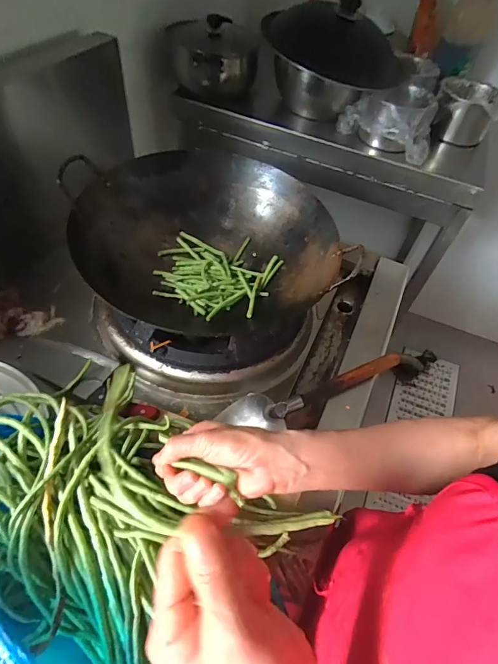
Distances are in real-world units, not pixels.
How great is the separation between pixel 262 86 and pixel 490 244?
946 millimetres

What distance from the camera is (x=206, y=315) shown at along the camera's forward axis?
0.67 meters

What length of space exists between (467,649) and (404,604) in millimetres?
54

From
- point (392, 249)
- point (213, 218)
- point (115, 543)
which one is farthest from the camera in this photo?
point (392, 249)

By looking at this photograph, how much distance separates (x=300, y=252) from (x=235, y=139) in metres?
0.48

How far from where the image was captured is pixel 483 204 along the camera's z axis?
1.19m

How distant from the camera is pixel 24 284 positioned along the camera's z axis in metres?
0.92

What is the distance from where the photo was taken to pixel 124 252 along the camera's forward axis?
707 millimetres

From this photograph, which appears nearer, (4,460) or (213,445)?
(213,445)

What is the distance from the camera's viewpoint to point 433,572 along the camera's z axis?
8.02 inches

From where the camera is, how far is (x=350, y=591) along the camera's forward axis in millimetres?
333

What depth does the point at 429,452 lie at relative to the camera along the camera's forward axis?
14.39 inches

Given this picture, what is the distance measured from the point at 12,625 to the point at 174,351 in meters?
0.38

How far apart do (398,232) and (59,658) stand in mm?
1456

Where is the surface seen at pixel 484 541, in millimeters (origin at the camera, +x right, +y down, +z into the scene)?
(120, 107, 188)

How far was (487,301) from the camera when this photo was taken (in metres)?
1.54

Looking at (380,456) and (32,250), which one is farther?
(32,250)

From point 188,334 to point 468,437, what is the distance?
1.400 feet

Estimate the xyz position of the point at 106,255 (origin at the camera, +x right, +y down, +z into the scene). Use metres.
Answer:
(-0.243, -0.127, 0.673)

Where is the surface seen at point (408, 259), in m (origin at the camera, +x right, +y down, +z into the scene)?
(0.602, -0.268, 1.460)

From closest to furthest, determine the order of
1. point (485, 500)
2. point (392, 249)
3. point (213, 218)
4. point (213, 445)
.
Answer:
1. point (485, 500)
2. point (213, 445)
3. point (213, 218)
4. point (392, 249)

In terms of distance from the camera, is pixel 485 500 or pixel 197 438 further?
pixel 197 438

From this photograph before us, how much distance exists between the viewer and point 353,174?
0.94 m
